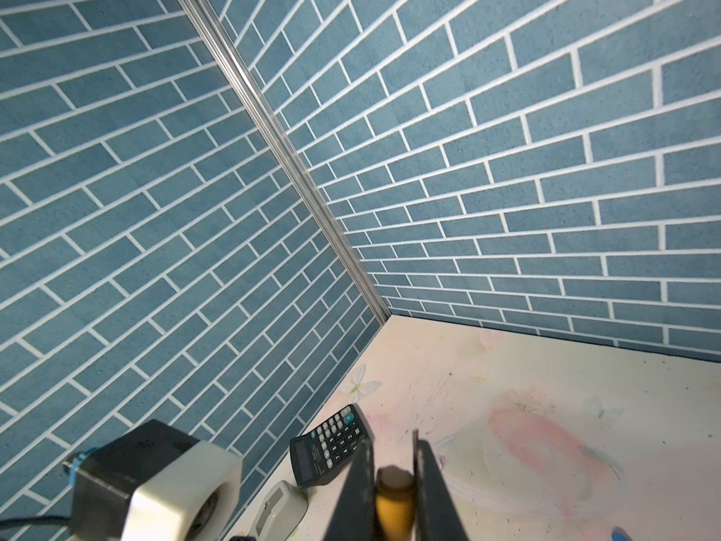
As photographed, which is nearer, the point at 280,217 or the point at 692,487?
the point at 692,487

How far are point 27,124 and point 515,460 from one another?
83.1 cm

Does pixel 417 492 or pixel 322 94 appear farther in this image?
pixel 322 94

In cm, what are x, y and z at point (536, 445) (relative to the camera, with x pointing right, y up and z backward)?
(25.8, -23.9, -41.2)

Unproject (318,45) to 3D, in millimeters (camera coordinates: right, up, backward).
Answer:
(-63, 334, -509)

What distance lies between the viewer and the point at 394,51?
0.429m

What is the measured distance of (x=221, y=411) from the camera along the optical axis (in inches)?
25.29

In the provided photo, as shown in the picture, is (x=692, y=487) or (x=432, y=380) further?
(x=432, y=380)

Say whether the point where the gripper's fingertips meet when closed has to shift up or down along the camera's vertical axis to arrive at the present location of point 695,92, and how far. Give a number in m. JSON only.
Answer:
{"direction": "up", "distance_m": 0.209}

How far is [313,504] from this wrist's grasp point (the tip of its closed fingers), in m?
0.565

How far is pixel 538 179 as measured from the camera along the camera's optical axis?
39.5 centimetres

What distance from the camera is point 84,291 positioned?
52.3 centimetres

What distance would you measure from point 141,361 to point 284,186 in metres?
0.423

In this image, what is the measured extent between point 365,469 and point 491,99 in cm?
42.6

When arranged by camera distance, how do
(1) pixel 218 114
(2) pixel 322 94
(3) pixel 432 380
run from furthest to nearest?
(1) pixel 218 114, (3) pixel 432 380, (2) pixel 322 94

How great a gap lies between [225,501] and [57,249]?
0.574m

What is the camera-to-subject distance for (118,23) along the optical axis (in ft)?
1.827

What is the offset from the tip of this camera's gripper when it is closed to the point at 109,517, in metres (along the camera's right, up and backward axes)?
(-0.090, -0.022, -0.014)

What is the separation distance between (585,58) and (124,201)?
678 millimetres

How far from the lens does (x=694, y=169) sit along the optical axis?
0.285 metres

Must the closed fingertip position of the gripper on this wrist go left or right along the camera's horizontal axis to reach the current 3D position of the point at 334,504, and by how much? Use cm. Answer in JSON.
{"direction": "left", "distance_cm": 5.1}

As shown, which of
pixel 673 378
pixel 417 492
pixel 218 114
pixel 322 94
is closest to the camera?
pixel 417 492

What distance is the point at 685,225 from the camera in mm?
314

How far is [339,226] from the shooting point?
2.589 feet

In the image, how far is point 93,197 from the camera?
532mm

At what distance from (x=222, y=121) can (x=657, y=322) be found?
82.2 centimetres

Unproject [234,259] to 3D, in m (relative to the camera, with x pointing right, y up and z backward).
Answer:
(-0.256, 0.019, -0.661)
